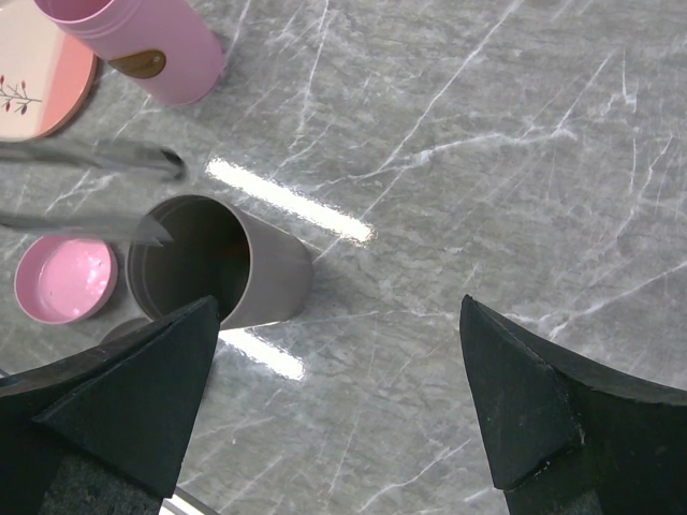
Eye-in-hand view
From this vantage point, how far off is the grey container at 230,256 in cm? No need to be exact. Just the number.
46
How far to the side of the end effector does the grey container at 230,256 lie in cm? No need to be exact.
13 to the left
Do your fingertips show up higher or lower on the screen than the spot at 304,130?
Lower
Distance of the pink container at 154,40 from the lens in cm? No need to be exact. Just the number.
40
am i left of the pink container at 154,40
No
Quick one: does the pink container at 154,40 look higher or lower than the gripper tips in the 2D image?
Higher
